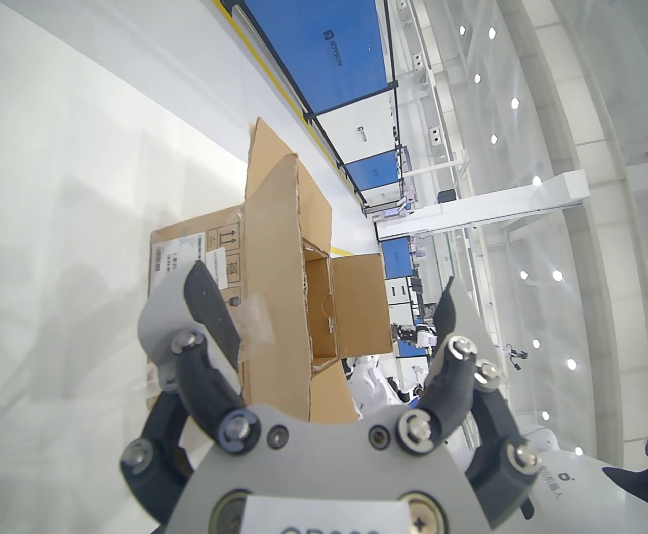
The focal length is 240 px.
Input: distance camera point [121, 67]
In metres, please. Digits only.
Output: 0.9
Input: is point [162, 202] more distant from the lens than point [542, 139]
(Y/N)
Output: N.
Input: Report the depth value at point [271, 55]. In metres, please. Digits only.
Output: 2.1
Input: From this vantage point, how far off is point [402, 211] (metres)? Digits only.
Output: 7.0
Input: How far back from the lens is point [525, 135] (metres)? Digits only.
Output: 5.8
Input: Where along the depth axis is point [408, 100], counting from the camera (metres)? Digits only.
Output: 6.3
